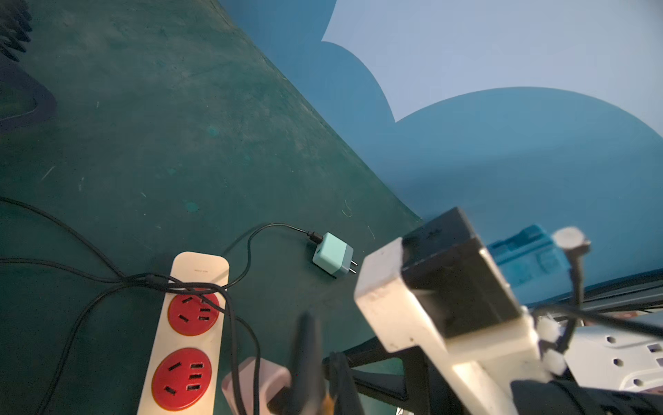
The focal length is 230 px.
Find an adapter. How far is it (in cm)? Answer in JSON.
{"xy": [332, 257], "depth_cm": 29.0}
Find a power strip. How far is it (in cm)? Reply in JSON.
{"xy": [183, 385], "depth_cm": 16.2}
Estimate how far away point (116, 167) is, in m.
0.222
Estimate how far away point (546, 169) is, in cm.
38.1
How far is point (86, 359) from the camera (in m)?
0.161
